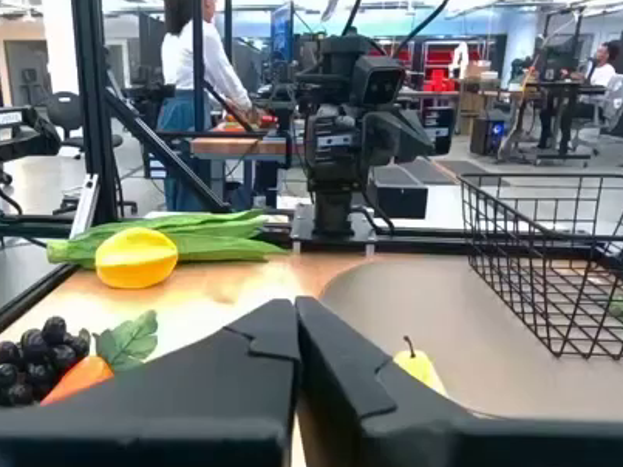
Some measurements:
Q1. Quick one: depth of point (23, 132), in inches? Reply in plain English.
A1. 33.8 in, roughly.

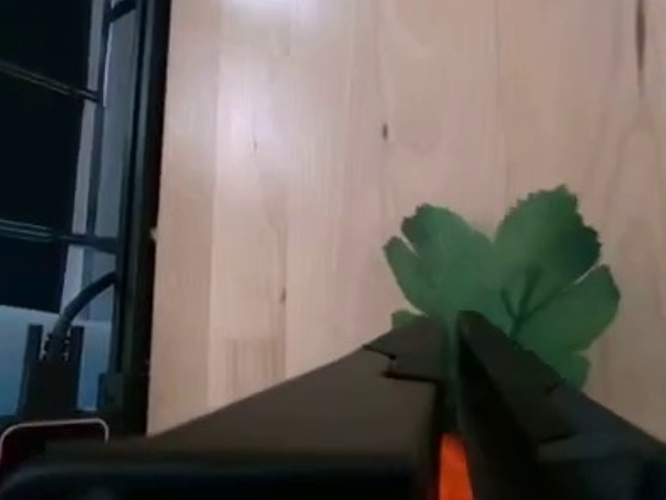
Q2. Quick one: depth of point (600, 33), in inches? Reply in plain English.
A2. 5.8 in, roughly.

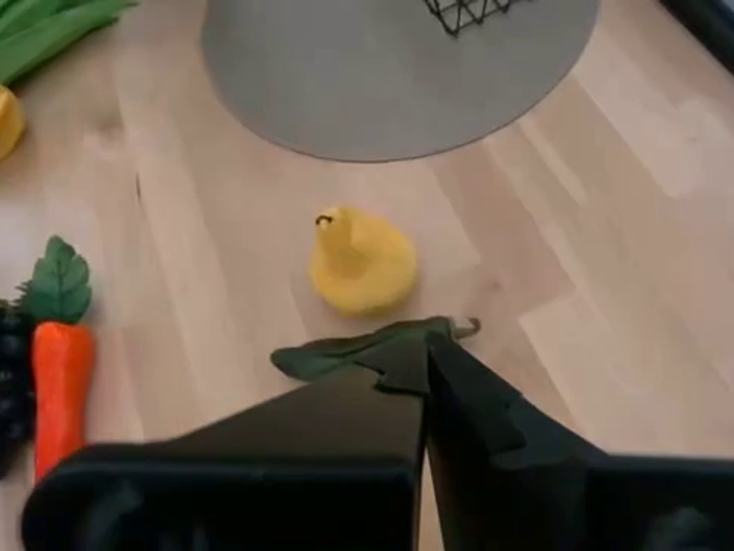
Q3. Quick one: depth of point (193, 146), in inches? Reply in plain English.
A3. 17.7 in, roughly.

